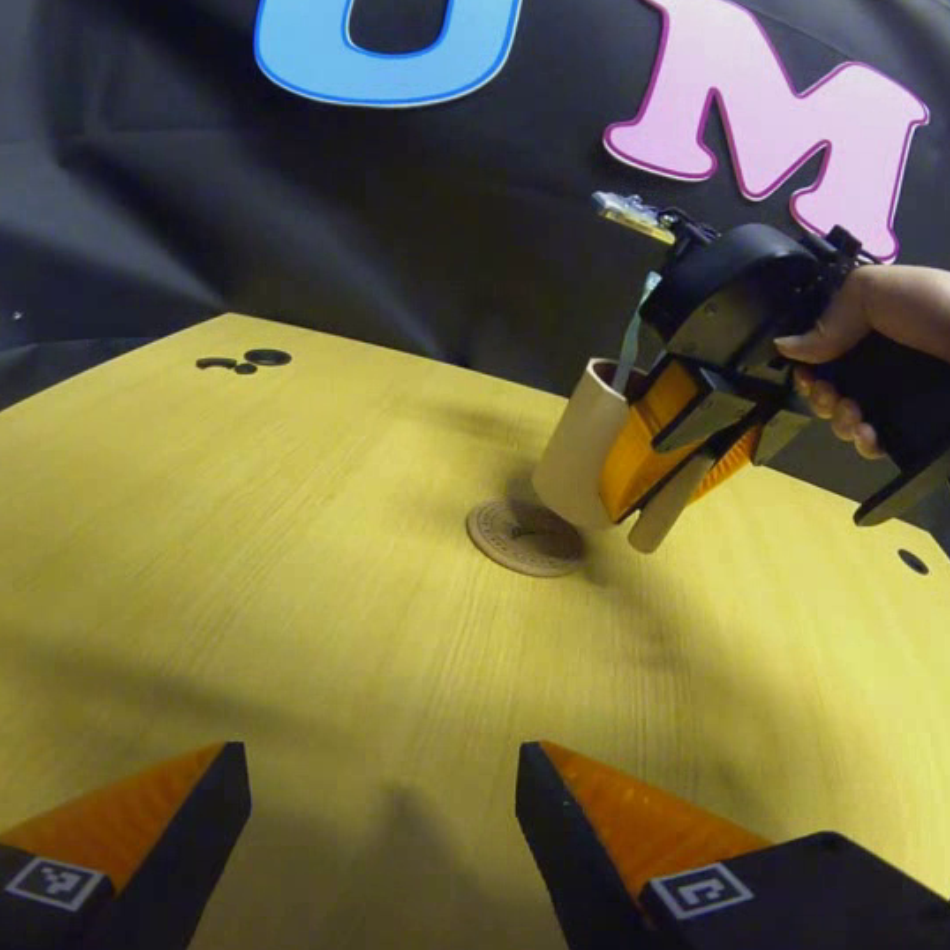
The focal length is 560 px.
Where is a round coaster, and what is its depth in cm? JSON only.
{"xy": [514, 530], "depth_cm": 40.3}
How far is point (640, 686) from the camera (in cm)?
28.7
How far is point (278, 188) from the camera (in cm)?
56.4
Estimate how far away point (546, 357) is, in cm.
65.5
